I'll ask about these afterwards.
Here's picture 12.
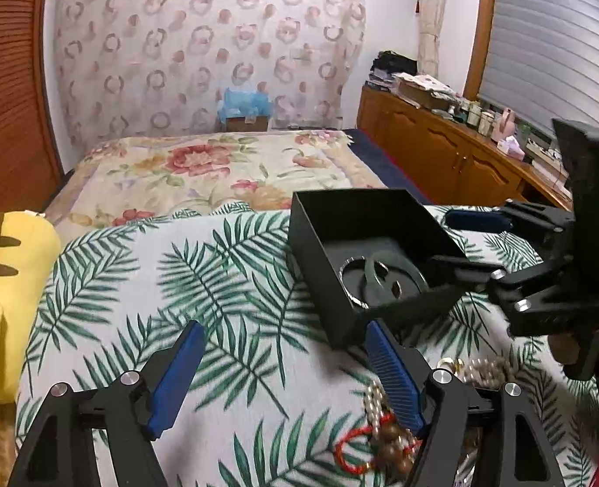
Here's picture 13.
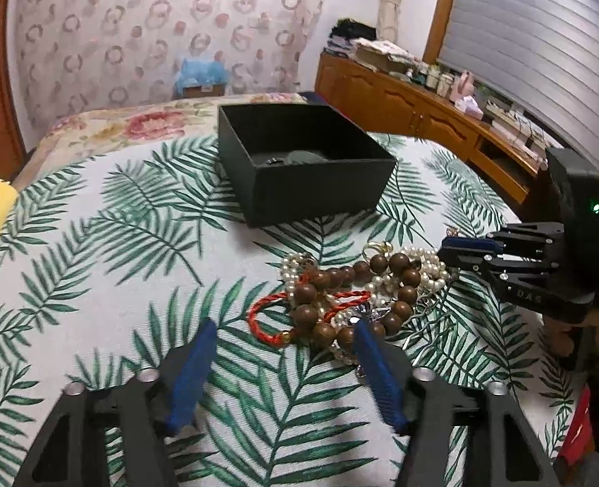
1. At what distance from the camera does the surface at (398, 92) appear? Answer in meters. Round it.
1.40
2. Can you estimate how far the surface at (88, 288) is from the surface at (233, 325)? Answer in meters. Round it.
0.11
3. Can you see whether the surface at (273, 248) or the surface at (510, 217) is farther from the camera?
surface at (510, 217)
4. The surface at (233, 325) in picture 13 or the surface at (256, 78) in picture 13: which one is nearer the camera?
surface at (233, 325) in picture 13
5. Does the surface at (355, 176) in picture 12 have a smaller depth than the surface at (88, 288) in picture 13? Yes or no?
No.
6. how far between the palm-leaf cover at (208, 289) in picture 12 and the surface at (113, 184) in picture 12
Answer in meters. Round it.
0.86
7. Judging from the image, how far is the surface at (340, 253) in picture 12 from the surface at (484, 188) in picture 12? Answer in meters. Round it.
1.34
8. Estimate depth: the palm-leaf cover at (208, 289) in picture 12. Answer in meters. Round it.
0.22
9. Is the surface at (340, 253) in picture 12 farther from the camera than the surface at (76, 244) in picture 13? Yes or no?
Yes.
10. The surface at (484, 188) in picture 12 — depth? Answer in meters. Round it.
1.17
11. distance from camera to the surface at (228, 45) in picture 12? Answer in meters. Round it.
1.47
